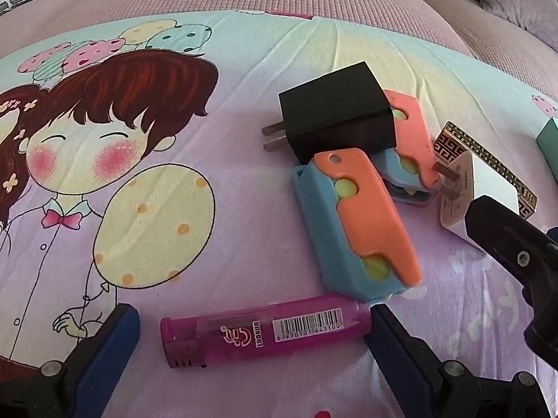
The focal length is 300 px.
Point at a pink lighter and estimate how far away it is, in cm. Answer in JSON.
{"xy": [292, 326], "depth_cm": 10.2}
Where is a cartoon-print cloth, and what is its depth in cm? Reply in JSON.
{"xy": [193, 213], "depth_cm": 13.7}
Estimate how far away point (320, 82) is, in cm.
13.4
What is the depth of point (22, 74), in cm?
20.6
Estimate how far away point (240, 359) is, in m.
0.10
